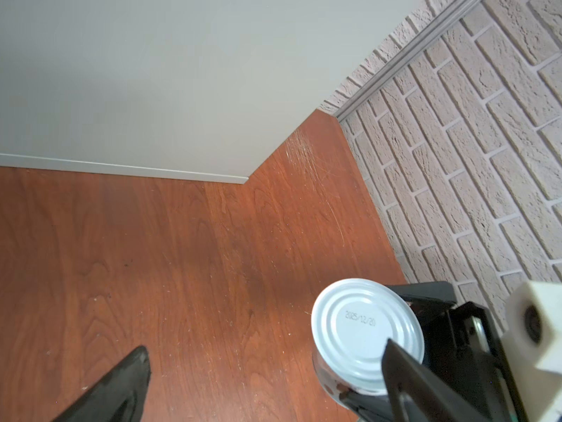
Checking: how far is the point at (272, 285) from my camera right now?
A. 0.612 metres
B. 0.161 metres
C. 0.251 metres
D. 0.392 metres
D
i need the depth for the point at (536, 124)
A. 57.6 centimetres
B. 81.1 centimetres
A
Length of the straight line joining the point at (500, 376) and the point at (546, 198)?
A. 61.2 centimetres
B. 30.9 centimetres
A
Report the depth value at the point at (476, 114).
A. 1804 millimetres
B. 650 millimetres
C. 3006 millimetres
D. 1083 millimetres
B
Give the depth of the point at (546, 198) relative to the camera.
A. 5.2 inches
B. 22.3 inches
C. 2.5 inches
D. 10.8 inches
B
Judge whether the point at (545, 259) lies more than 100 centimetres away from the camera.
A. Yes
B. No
B
